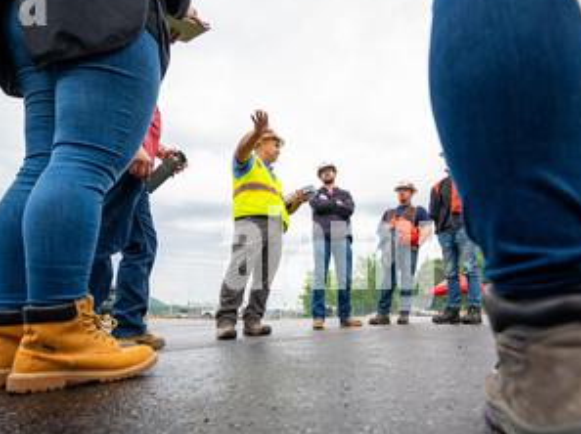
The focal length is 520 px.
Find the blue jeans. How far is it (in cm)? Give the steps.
Location: (67, 167)
Opposite edges: (20, 307), (141, 34)
Size in the image = √((141 - 20)² + (307 - 34)²) = 299 px
Real size ≈ 72.9 cm
Distance = focal length × real size / size in the image = 520 × 72.9 / 299 = 126.8 cm
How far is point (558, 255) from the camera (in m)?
0.701
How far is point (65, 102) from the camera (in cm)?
124.8
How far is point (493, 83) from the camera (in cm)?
73.6
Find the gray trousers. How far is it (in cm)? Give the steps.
Location: (251, 268)
Opposite edges: (233, 323), (267, 217)
Size in the image = √((267 - 233)² + (323 - 217)²) = 111 px
Real size ≈ 72.1 cm
Distance = focal length × real size / size in the image = 520 × 72.1 / 111 = 337.8 cm
